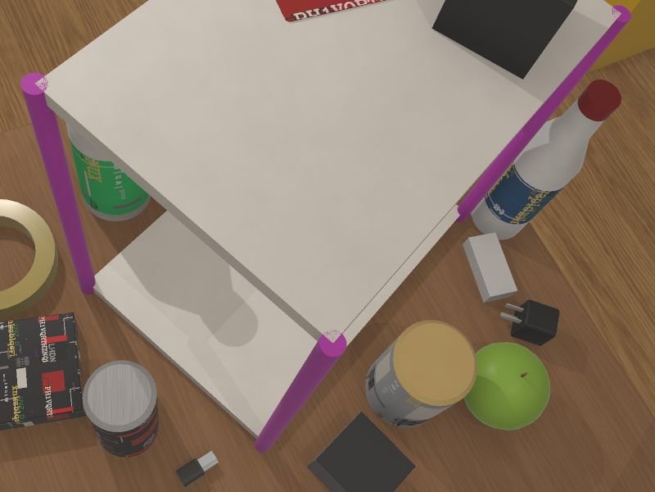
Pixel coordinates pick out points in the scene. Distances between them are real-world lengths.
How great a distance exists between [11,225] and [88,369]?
0.159 m

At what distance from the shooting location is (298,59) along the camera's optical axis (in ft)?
1.546

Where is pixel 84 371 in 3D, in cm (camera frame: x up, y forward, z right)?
(-11.3, 69.9, -21.9)

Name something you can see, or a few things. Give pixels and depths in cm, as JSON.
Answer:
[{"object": "plug", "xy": [196, 468], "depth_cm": 67.0}]

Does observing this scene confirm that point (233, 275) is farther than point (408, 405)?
Yes

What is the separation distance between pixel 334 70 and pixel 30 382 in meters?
0.388

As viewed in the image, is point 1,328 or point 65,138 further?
point 65,138

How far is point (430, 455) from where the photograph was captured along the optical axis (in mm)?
728

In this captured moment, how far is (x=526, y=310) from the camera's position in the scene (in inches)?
30.29

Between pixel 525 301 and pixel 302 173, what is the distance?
0.442m

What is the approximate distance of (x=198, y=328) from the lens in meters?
0.719

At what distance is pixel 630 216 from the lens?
1.738m

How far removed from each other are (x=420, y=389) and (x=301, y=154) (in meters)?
0.271

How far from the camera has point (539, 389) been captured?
0.698 meters

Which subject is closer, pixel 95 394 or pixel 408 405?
pixel 95 394

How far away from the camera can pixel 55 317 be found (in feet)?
2.243

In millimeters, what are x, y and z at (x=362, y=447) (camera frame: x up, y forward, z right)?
(-174, 670, 30)

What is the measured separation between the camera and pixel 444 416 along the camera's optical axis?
745 mm
